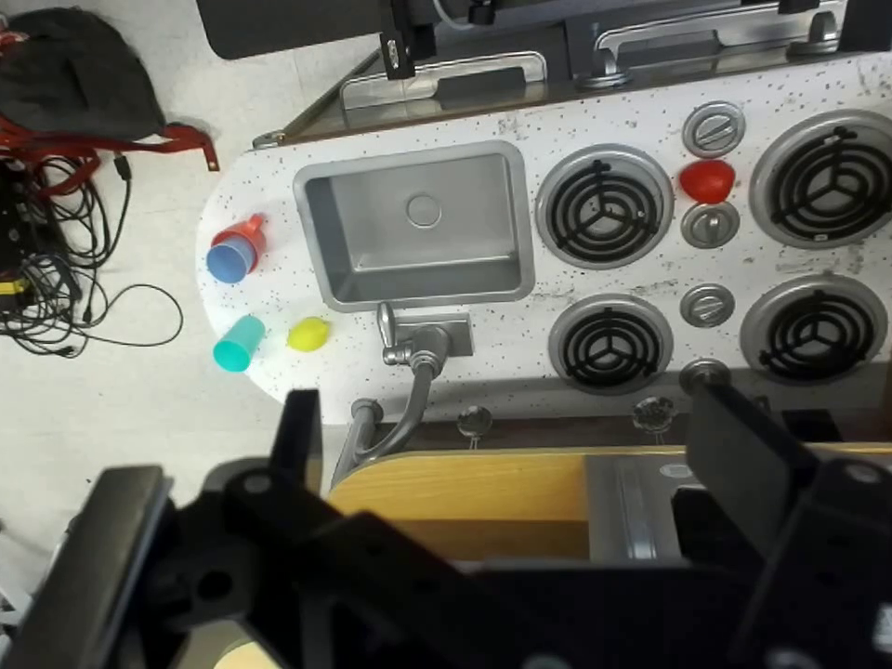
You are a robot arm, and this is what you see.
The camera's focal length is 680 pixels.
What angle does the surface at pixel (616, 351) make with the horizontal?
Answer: 3°.
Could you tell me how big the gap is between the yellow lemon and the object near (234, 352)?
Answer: 36mm.
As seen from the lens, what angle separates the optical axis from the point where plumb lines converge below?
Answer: 32°.
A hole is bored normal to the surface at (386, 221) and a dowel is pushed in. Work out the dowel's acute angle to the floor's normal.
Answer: 2°.
